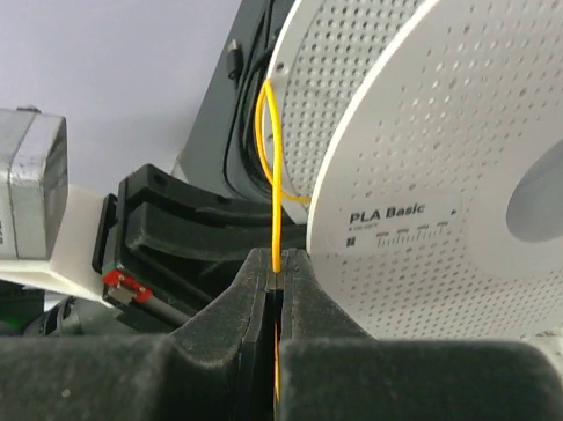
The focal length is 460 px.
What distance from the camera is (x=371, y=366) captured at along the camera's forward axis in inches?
1.29

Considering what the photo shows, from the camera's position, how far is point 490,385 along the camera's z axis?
1.23 inches

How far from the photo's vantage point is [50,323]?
230 millimetres

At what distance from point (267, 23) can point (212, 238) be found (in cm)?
30.2

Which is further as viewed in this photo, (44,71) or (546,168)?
(44,71)

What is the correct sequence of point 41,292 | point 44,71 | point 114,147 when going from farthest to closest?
point 114,147 → point 44,71 → point 41,292

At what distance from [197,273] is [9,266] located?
0.07 metres

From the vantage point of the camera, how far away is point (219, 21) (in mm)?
605

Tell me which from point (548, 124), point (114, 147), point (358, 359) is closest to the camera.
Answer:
point (358, 359)

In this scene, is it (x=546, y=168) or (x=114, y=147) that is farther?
(x=114, y=147)

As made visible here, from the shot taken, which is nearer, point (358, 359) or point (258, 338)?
point (358, 359)

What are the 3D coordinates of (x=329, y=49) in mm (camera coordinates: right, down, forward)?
(17, -56, 155)

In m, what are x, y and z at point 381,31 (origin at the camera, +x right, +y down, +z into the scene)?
(0.036, -0.063, 0.158)

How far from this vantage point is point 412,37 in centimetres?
9.9

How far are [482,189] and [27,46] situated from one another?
1.861 feet

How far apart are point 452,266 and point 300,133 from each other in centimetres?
7.4

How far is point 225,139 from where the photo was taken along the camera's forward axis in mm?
478

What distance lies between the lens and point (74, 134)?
630mm

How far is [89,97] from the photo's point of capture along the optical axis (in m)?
0.60

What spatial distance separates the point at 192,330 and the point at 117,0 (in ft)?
1.85

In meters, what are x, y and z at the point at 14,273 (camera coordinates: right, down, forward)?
(-0.096, 0.023, 0.167)

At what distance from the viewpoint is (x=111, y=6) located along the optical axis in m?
0.54

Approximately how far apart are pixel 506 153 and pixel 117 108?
1.929 feet
